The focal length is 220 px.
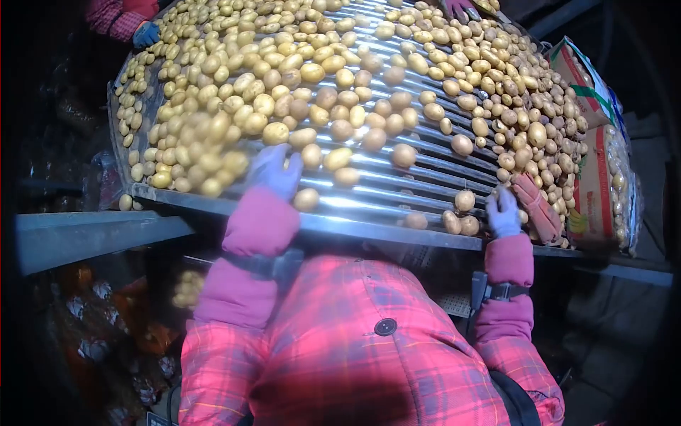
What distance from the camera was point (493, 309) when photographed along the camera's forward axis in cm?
28.2

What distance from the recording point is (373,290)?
0.222 metres

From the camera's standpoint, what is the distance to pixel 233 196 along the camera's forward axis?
0.367m

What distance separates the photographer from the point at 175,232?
0.359 m

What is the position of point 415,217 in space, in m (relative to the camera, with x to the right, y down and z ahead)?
(0.124, 0.009, 0.394)

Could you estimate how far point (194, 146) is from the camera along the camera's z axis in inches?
13.16

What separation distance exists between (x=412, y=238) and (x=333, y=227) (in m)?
0.139

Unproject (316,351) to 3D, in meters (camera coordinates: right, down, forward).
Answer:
(-0.029, 0.122, 0.162)

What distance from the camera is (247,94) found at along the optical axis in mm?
359

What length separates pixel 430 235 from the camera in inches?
14.76

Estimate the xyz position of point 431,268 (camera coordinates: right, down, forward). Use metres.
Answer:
(0.415, 0.283, 1.009)

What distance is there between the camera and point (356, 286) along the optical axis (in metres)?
0.240

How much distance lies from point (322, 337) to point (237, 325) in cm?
12.1

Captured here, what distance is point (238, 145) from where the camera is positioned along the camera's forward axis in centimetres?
37.7

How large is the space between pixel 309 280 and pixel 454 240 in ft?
0.897
